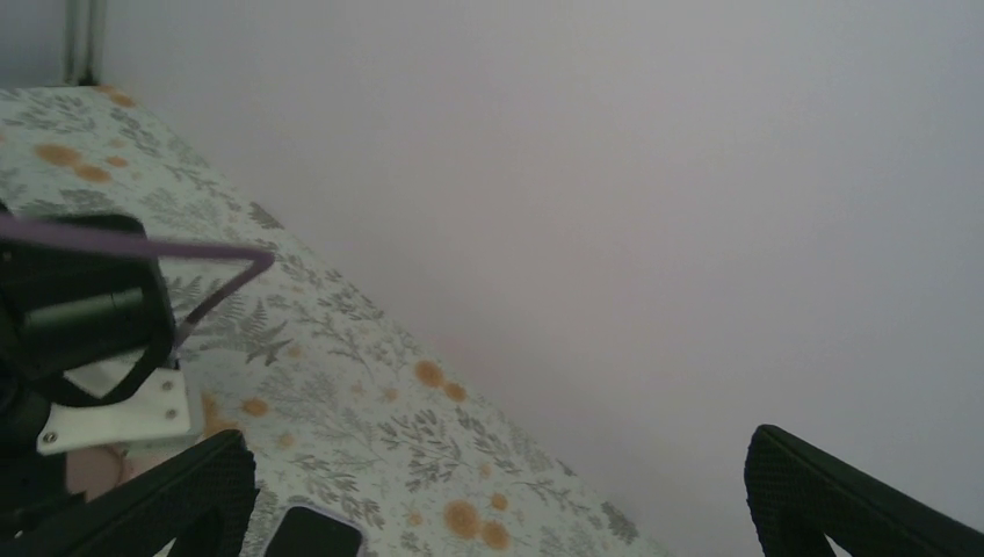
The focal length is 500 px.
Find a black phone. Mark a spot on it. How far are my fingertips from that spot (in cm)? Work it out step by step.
Where the fingertips would meet: pixel (504, 460), depth ~ 9.5 cm
Black phone: pixel (316, 534), depth ~ 41.6 cm
Ahead = object depth - fingertip depth = 41.6 - 9.5 = 32.1 cm
Right of the fingertips ~ -15.1 cm
Down from the fingertips ~ 17.7 cm
Distance = sqrt(ahead**2 + right**2 + down**2) = sqrt(32.1**2 + (-15.1)**2 + 17.7**2) = 39.6 cm
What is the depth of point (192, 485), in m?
0.077
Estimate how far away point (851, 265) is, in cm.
43.0
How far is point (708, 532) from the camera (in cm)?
59.3
